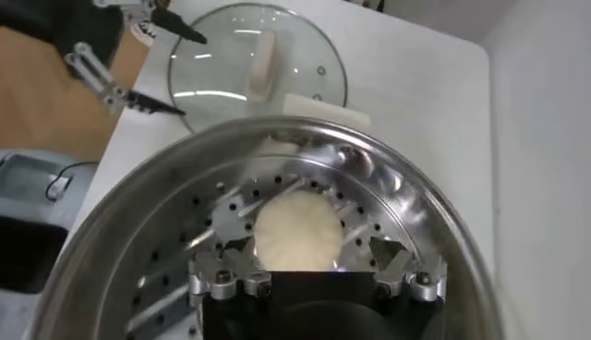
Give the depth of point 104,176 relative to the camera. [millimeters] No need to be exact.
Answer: 405
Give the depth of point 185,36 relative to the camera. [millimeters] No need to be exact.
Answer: 361
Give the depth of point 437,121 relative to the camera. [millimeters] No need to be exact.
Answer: 525
